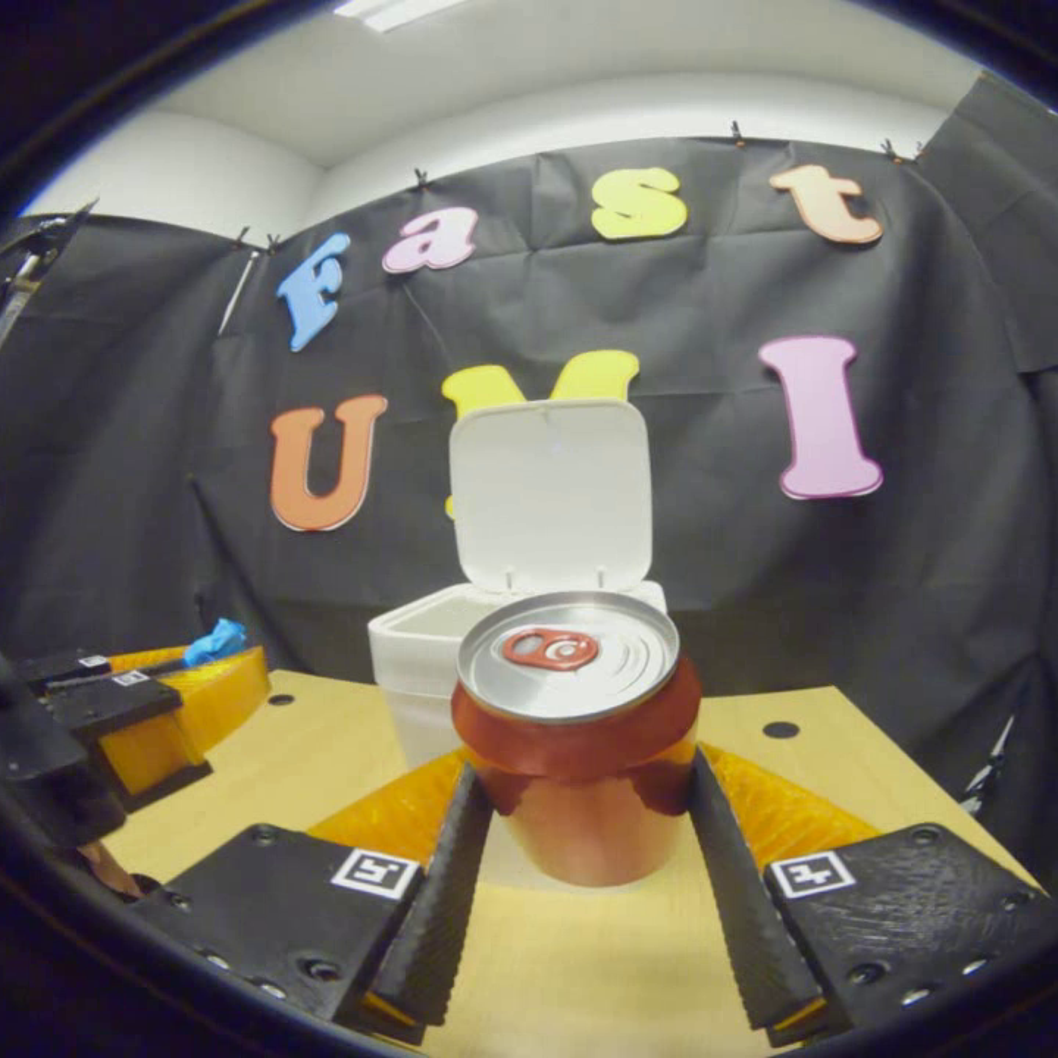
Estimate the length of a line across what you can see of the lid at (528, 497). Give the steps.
Real span ≈ 19.1 cm
Edge pixels: (455, 501), (650, 491)
Span in the image = √((650 - 455)² + (501 - 491)²) = 195 px
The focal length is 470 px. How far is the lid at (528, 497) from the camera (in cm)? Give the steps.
Distance from the camera = focal length × real span / span in the image = 470 × 19.1 / 195 = 46.0 cm
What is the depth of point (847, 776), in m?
0.437
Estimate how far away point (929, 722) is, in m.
0.628
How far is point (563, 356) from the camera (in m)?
0.759
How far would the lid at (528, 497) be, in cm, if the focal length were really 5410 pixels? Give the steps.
Distance from the camera = focal length × real span / span in the image = 5410 × 19.1 / 195 = 529.9 cm
